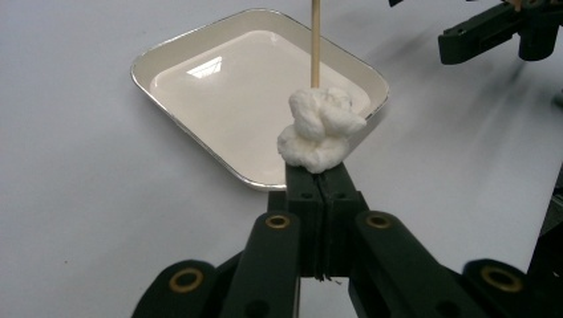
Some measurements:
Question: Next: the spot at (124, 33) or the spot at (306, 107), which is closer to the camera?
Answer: The spot at (306, 107)

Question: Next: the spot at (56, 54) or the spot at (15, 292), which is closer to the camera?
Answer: The spot at (15, 292)

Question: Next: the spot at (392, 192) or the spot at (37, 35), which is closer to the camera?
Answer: The spot at (392, 192)

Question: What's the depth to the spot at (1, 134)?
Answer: 17.3 cm

